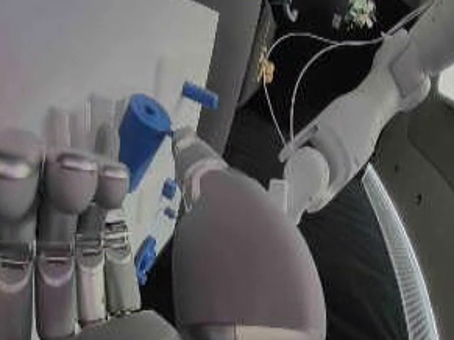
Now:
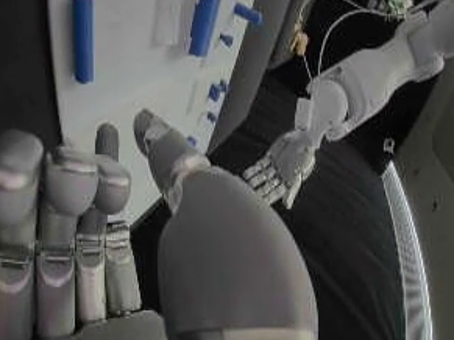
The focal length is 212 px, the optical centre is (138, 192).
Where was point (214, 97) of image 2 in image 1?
[168, 195]
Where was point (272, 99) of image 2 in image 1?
[244, 132]
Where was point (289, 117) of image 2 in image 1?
[265, 153]
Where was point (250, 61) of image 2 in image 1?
[213, 125]
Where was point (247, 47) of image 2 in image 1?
[207, 115]
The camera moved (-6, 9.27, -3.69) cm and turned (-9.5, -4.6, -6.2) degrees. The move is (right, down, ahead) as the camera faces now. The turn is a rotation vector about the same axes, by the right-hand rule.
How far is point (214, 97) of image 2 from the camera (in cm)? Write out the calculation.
Same point in image 1: (168, 195)
Lens distortion: too large to triangulate
Depth by eye ≈ 33.6 cm
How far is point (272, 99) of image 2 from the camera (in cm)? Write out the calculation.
Same point in image 1: (244, 132)
Lens distortion: too large to triangulate
Depth by eye ≈ 196.1 cm
